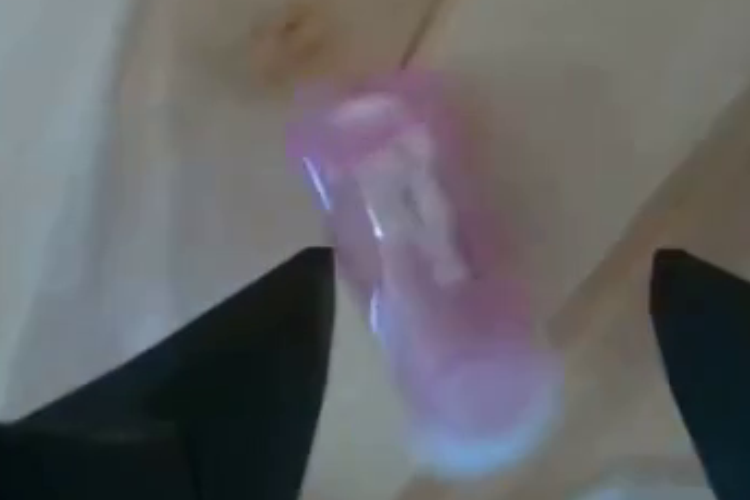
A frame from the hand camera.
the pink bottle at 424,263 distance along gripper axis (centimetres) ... 1
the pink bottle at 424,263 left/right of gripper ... left
